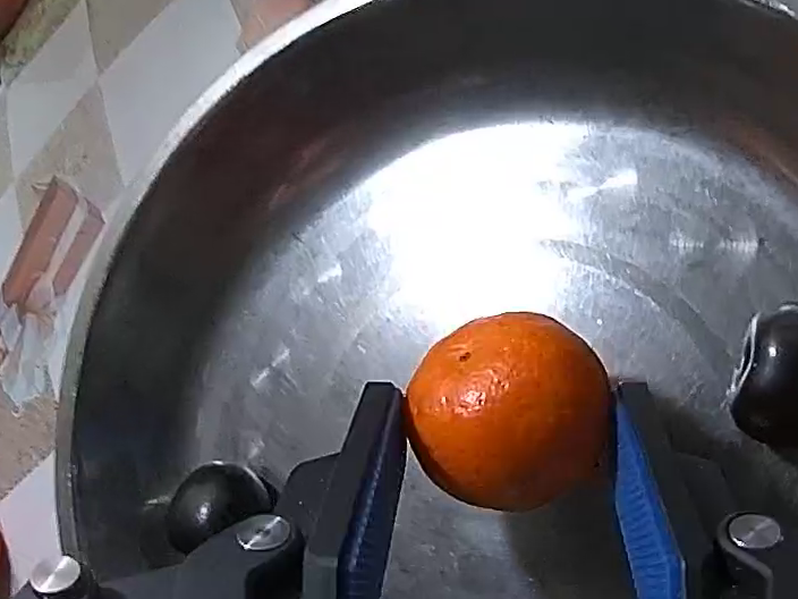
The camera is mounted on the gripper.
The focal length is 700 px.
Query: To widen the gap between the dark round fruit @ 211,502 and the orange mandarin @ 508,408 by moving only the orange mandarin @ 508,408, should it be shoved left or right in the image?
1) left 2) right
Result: 2) right
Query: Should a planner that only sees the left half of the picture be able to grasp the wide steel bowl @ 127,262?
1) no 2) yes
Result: 2) yes
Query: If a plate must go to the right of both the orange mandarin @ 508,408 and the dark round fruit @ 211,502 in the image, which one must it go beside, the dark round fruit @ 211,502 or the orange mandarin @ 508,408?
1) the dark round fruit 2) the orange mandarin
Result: 2) the orange mandarin
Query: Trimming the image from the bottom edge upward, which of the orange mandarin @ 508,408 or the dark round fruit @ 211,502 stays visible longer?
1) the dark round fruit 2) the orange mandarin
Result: 2) the orange mandarin
